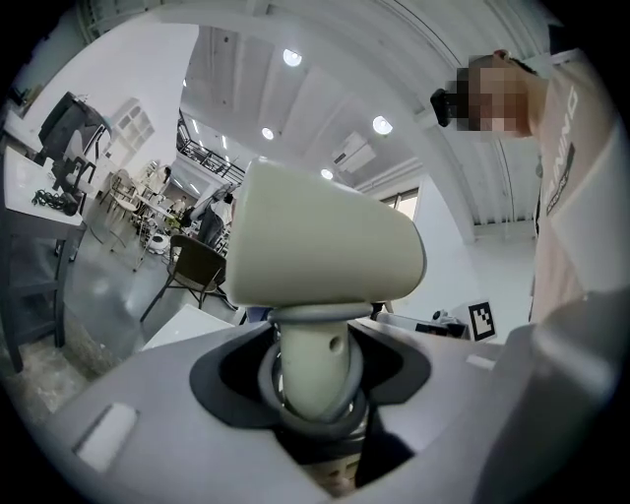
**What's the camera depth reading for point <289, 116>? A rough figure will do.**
Close to 15 ft.

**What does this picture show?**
A fisheye view from a gripper shows a pale cream object with a rounded head and a narrower handle up close, with a person wearing a head-mounted device on the right and a bright workshop-like room with chairs and tables behind.

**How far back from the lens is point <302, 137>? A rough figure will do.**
Point <302, 137> sits about 18 ft away.

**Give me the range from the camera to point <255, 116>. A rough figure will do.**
Somewhere near 17 ft.

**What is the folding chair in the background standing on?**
The chair is standing on the grey floor.

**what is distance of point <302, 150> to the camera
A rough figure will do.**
Depth: 20 ft.

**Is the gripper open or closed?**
Closed around the pale object's handle

